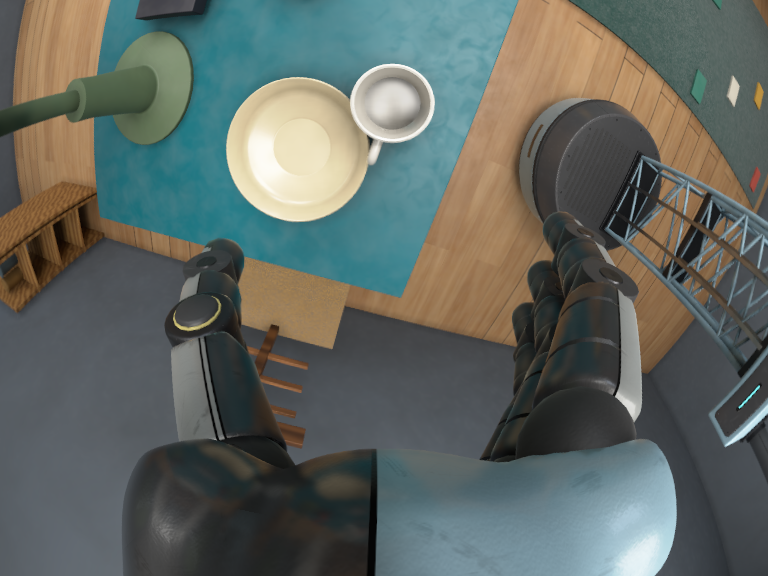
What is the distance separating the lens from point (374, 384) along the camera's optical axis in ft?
3.92

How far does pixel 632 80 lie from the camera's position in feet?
2.58

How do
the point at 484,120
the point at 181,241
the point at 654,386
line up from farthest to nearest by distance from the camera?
the point at 654,386
the point at 181,241
the point at 484,120

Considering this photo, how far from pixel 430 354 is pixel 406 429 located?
45.3 centimetres

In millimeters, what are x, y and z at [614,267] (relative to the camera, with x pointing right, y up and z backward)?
(82, 7, -86)

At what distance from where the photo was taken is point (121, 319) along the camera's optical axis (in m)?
0.97

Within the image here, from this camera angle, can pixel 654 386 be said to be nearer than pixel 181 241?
No

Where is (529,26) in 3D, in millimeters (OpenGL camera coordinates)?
(556, 999, -752)

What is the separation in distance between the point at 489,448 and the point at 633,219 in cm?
122.9

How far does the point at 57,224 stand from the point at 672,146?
3.46 metres

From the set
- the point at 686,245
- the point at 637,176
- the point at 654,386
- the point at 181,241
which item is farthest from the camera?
the point at 654,386

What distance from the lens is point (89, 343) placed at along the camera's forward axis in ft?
2.65

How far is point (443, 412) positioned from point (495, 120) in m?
1.20

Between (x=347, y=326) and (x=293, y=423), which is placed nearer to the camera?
(x=293, y=423)

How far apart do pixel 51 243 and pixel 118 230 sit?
0.45m

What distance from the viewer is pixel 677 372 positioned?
161.3 cm

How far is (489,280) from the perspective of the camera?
1424 millimetres

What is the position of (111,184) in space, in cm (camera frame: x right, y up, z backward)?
(-54.0, 20.5, -40.1)

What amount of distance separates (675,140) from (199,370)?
6.276ft

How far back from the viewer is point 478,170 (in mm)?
1122

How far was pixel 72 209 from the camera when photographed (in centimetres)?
95.5

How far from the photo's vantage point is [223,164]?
400mm

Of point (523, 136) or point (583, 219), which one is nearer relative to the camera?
point (583, 219)
